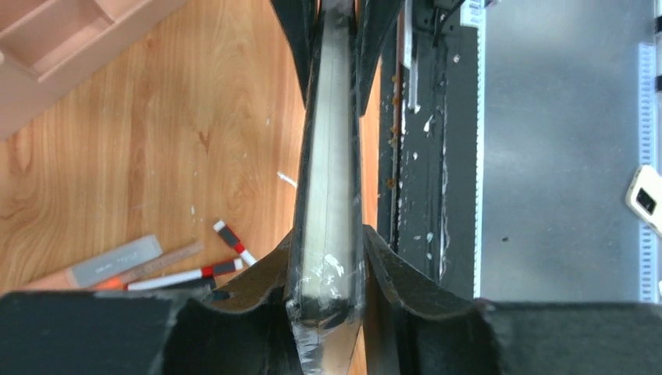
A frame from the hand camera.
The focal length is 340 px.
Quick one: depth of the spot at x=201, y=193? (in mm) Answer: 356 millimeters
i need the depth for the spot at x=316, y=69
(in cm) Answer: 11.4 centimeters
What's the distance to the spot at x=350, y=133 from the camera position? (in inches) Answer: 3.9 inches
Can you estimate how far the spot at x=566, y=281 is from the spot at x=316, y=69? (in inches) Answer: 22.5 inches
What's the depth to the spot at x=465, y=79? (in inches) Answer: 18.4 inches
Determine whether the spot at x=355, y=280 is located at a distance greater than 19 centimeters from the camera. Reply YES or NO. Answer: NO
